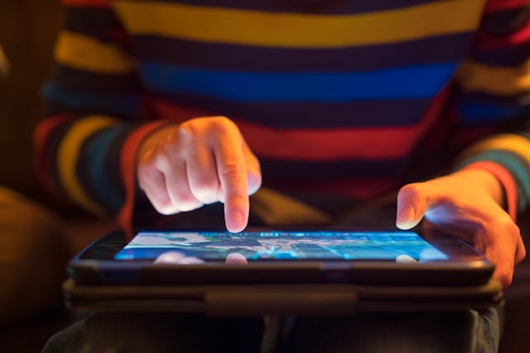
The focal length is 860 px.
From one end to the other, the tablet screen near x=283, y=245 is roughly 8.5 inches.
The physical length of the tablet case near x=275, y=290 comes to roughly 9.8 inches.
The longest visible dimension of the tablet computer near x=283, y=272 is 9.4 inches.
